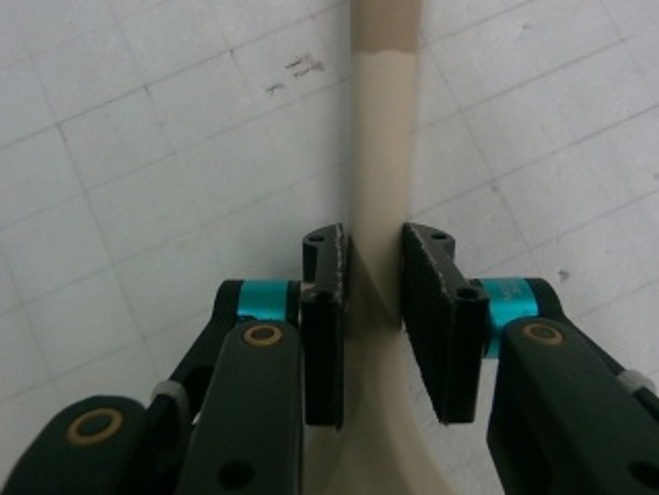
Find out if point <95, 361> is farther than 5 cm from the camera Yes.
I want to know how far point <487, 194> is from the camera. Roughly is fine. Approx. 11 cm.
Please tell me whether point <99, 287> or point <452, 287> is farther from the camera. Point <99, 287>.
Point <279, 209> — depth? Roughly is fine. Approx. 11 cm.
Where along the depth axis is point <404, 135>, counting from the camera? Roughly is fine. Approx. 11 cm.
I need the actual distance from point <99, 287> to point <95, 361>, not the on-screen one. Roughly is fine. Approx. 2 cm.
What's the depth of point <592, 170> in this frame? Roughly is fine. Approx. 11 cm.
